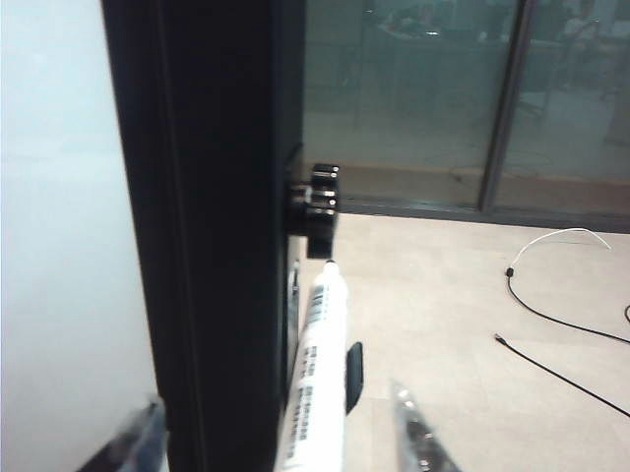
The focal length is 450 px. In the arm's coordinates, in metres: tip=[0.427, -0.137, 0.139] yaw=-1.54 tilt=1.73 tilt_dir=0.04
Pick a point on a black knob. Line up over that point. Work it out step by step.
Black knob: pixel (315, 209)
Spot straight below the gripper: (278, 408)
Error right in the picture: about 0.005 m
Error up in the picture: about 0.014 m
Picture right, in the arm's axes = (cos(yaw), sin(yaw)) = (cos(-1.54), sin(-1.54)) = (0.031, -1.000)
Picture up, in the arm's axes = (-sin(yaw), cos(yaw)) = (1.000, 0.031)
Move = error right * picture right + error up * picture up = 0.005 * (0.031, -1.000) + 0.014 * (1.000, 0.031) = (0.014, -0.005) m
Target = tip + move = (0.427, -0.137) + (0.014, -0.005) = (0.441, -0.142) m
Length of the move = sqrt(0.014^2 + (-0.005)^2) = 0.015 m
Already lined up (within 0.02 m)? 0.015 < 0.02, so yes
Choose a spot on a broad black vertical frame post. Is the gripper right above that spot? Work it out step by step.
Broad black vertical frame post: pixel (208, 226)
Spot straight below the gripper: (278, 408)
Error right in the picture: about -0.015 m
Error up in the picture: about 0.006 m
Picture right, in the arm's axes = (cos(yaw), sin(yaw)) = (cos(-1.54), sin(-1.54)) = (0.031, -1.000)
Picture up, in the arm's axes = (-sin(yaw), cos(yaw)) = (1.000, 0.031)
Move = error right * picture right + error up * picture up = -0.015 * (0.031, -1.000) + 0.006 * (1.000, 0.031) = (0.006, 0.015) m
Target = tip + move = (0.427, -0.137) + (0.006, 0.015) = (0.433, -0.122) m
Length of the move = sqrt(0.006^2 + 0.015^2) = 0.016 m
Lined up (within 0.02 m)? 0.016 < 0.02, so yes
